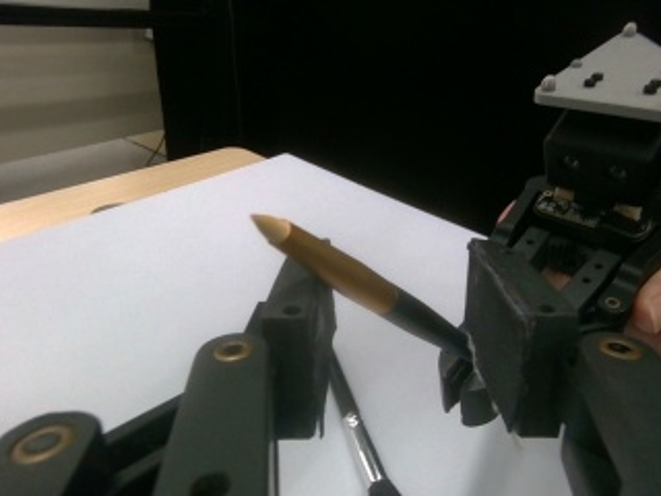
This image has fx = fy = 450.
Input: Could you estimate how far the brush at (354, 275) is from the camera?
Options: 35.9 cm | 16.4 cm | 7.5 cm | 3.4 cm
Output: 7.5 cm
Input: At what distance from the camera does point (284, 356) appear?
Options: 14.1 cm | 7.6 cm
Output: 7.6 cm
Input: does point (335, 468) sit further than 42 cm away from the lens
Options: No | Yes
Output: No
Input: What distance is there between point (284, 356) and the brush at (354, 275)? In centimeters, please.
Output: 1.8 cm
